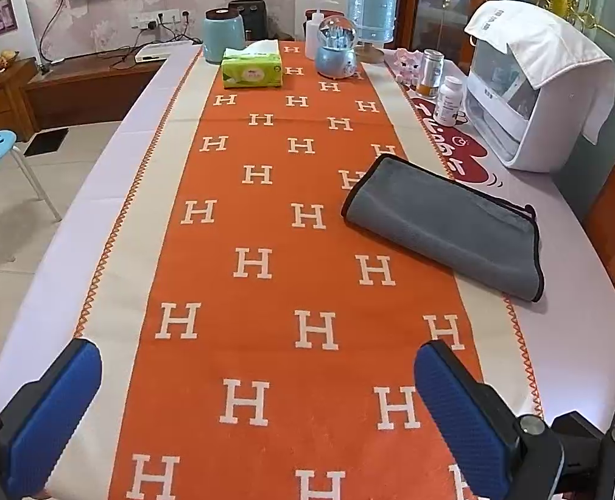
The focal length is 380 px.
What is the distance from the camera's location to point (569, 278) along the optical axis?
1.551 feet

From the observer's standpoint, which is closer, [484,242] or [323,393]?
[323,393]

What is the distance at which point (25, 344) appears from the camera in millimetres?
332

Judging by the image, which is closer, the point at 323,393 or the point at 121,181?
the point at 323,393

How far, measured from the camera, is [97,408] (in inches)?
11.92

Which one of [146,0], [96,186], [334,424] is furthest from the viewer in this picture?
[146,0]

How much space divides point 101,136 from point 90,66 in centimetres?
49.0

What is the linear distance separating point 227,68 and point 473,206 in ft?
1.860

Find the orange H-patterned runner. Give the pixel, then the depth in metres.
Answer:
[256, 299], 0.413 metres

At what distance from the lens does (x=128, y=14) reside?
1.850 meters

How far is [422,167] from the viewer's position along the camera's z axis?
0.611 meters

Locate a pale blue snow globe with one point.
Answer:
(337,53)

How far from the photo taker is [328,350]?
1.244ft

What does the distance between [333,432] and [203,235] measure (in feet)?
0.948

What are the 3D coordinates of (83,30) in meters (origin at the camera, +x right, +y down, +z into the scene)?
(-1.453, -1.482, 1.856)

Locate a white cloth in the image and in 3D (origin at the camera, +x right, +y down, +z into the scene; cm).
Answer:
[547, 47], at (40.3, -31.3, 44.7)

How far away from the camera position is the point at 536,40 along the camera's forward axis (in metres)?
0.462

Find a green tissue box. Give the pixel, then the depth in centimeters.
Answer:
[253, 68], 73.5 centimeters

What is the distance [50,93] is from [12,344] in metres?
2.239

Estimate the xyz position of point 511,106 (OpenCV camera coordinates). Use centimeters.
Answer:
(38.7, -25.7, 58.5)

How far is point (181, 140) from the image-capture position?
2.019 ft
